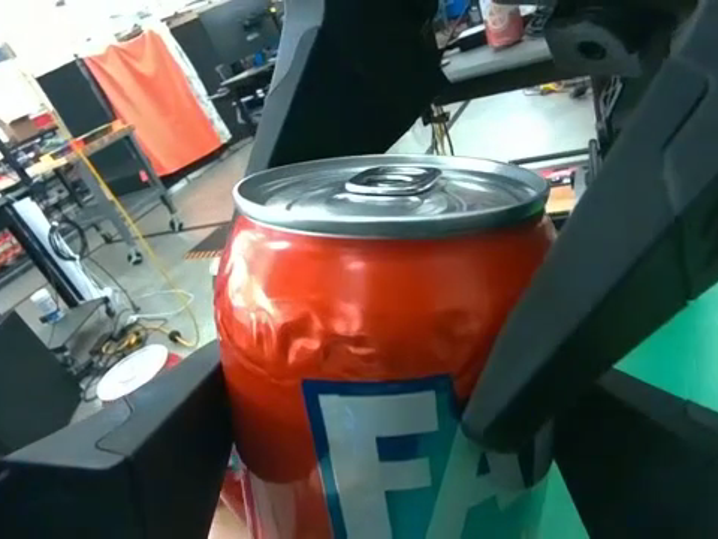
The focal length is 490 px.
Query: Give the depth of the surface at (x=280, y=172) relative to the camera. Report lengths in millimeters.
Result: 98 millimeters
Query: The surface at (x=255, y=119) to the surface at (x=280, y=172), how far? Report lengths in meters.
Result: 4.576 meters
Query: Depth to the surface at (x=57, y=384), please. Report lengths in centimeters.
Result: 232.4 centimeters
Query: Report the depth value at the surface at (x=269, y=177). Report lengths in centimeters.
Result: 9.6 centimeters
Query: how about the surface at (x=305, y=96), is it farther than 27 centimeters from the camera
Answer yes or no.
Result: No
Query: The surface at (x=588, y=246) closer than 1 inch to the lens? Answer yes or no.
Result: No
